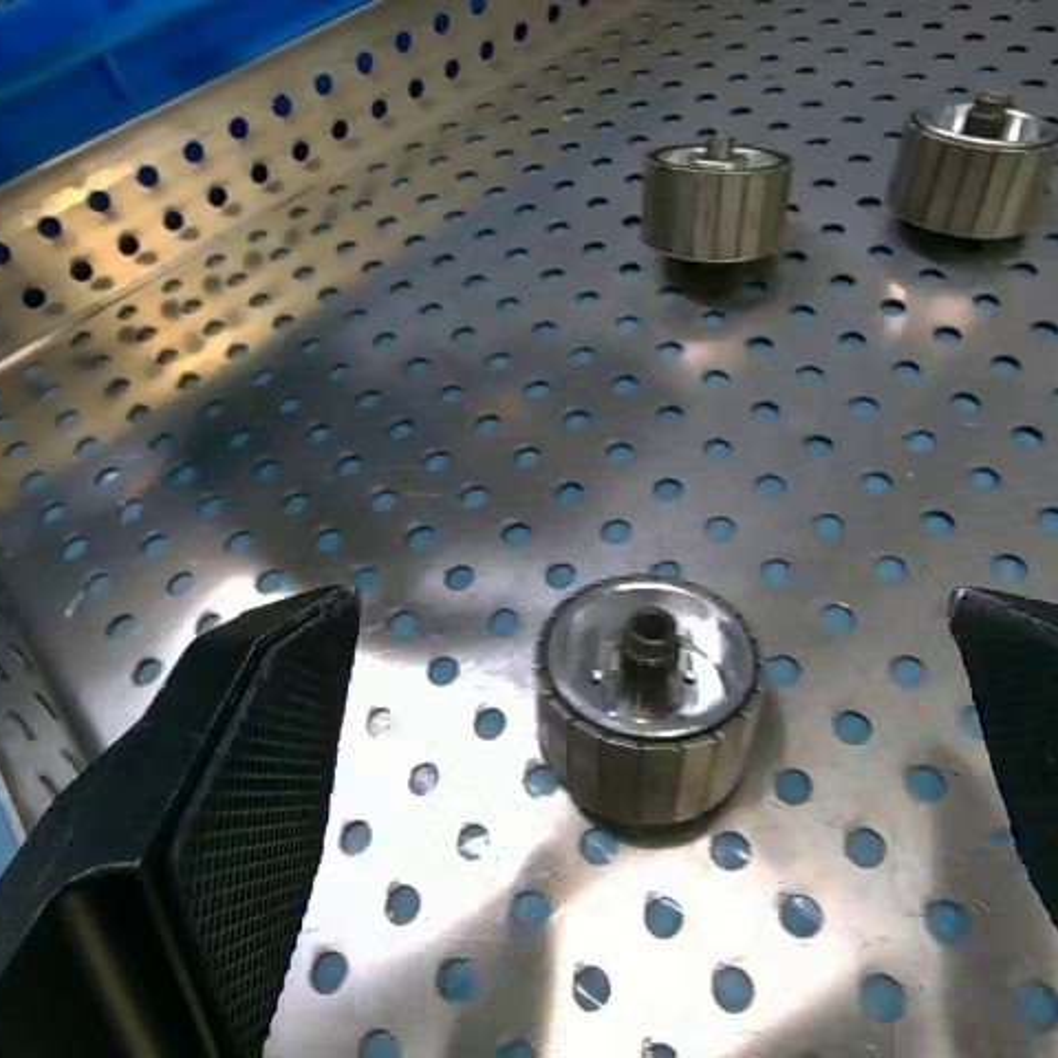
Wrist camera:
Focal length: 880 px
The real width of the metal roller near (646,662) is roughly 3 cm.
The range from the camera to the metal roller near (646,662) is 13 cm.
